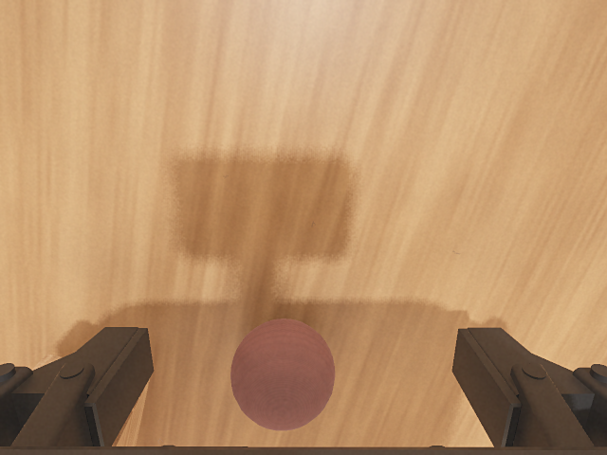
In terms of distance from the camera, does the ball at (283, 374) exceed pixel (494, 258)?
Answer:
no
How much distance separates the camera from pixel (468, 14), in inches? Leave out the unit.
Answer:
3.7
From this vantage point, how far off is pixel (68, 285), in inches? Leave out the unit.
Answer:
4.5
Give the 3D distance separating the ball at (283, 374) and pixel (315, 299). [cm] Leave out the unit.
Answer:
2.9
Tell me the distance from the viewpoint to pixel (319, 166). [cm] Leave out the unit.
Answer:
10.5
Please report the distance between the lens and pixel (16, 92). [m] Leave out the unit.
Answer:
0.095
